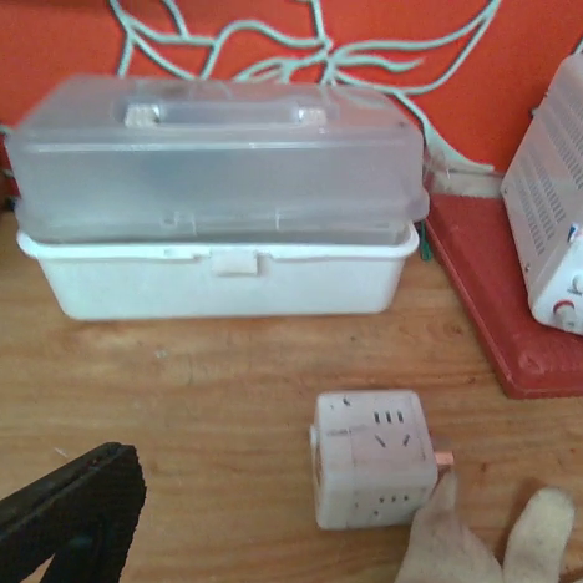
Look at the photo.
> does the gripper need to shift right to line up with the white work glove
(Y/N)
Y.
> What's the distance from the claw tips to the white plug cube? Answer in centimeters. Reply in plain English.
The white plug cube is located 14.9 cm from the end effector's fingertips.
> How far should I advance the hand so its fingertips are level with the white work glove? Answer in centimeters. Reply in plain English.
Moving straight along its axis, the tool tip reaches the level of the white work glove after 8.2 cm.
